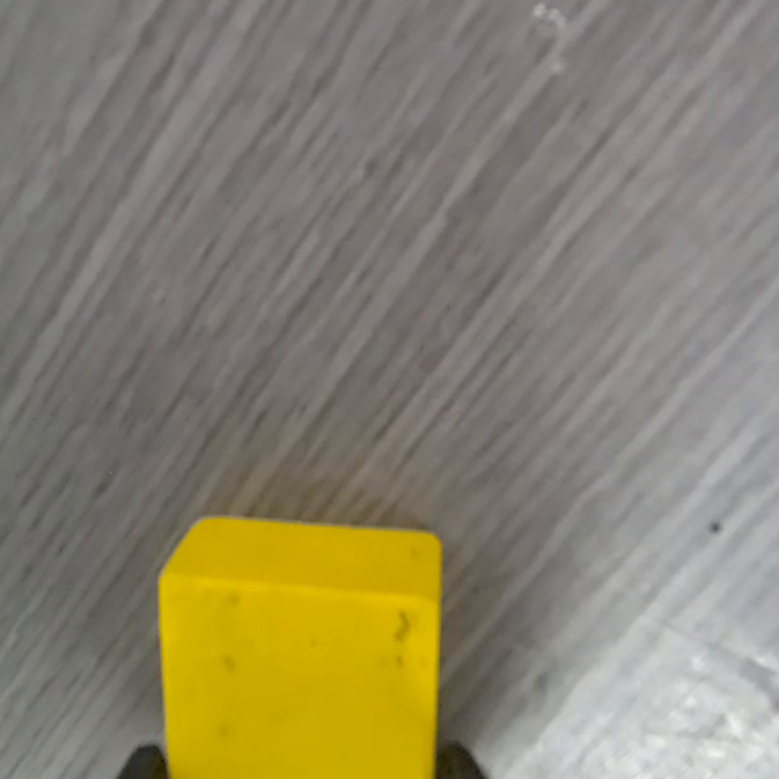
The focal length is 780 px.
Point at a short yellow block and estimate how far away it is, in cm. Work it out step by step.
Position in the image: (296, 609)
Edges: (169, 772), (433, 772)
Apparent size = 433 - 169 = 264 px
Physical size ≈ 2.9 cm
Distance = focal length × physical size / apparent size = 780 × 2.9 / 264 = 8.6 cm
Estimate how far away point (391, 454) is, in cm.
9.3
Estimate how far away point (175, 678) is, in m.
0.085
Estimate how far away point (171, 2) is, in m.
0.088
